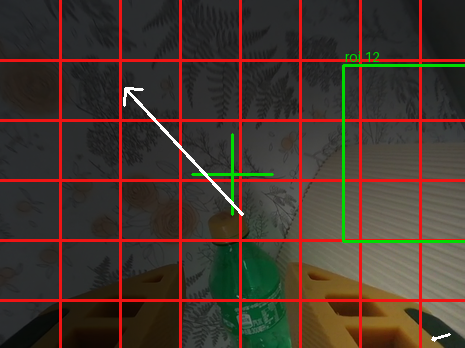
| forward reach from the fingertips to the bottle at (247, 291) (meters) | 0.090 |
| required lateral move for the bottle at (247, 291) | right |
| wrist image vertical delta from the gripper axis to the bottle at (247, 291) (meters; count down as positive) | +0.109 |
